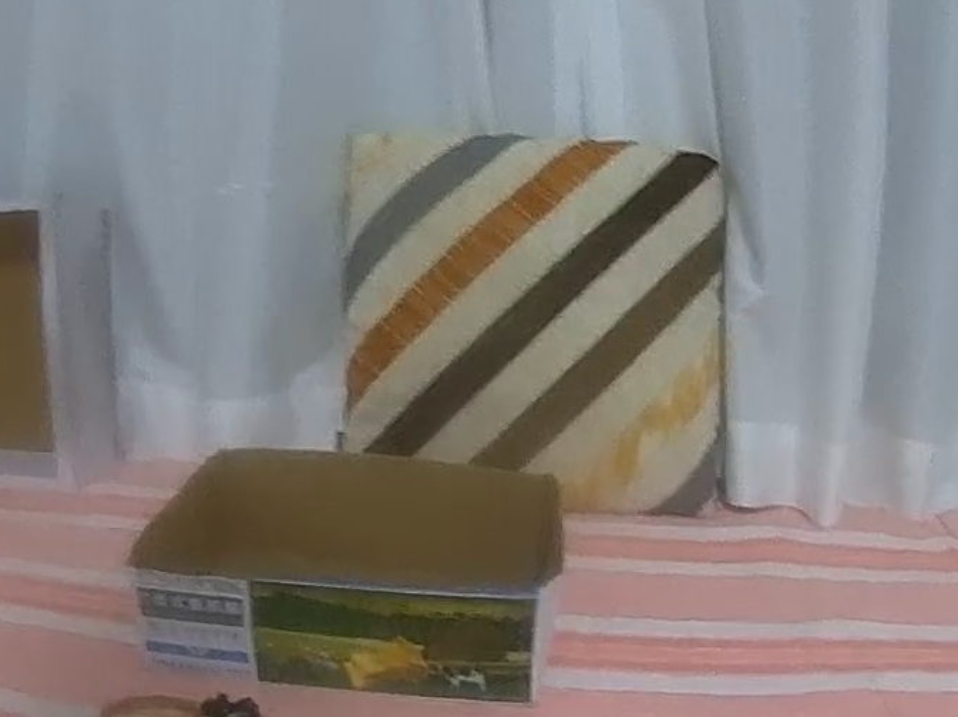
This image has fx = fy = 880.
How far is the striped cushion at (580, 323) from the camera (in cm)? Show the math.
Physical size ≈ 38.3 cm
Endpoints: (349, 318), (722, 327)
Apparent size = √((722 − 349)² + (327 − 318)²) = 373 px
Depth = focal length × physical size / apparent size = 880 × 38.3 / 373 = 90.4 cm
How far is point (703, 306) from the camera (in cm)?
86.7
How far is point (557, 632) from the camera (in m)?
0.666
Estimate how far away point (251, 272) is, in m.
0.868
